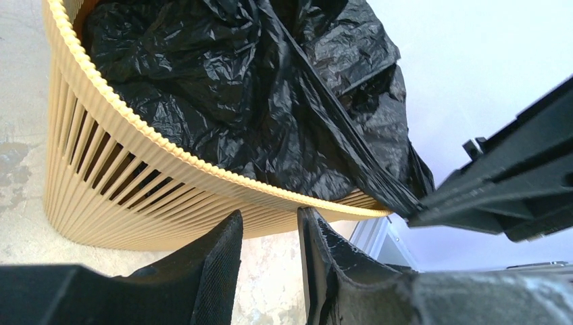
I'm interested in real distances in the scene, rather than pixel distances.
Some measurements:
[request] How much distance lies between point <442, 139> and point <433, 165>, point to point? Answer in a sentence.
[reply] My estimate is 6.7 cm.
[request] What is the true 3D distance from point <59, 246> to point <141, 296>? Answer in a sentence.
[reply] That's roughly 34.6 cm.
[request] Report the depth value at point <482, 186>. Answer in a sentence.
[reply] It's 16.4 cm away.
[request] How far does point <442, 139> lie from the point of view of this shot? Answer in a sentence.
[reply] I'd say 61.1 cm.
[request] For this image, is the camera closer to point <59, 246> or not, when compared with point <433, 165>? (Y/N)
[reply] Y
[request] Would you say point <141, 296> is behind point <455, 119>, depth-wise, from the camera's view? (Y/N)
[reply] N
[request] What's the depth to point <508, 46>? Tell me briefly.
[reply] 48.3 cm.
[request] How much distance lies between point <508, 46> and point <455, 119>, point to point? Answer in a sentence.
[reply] I get 14.8 cm.
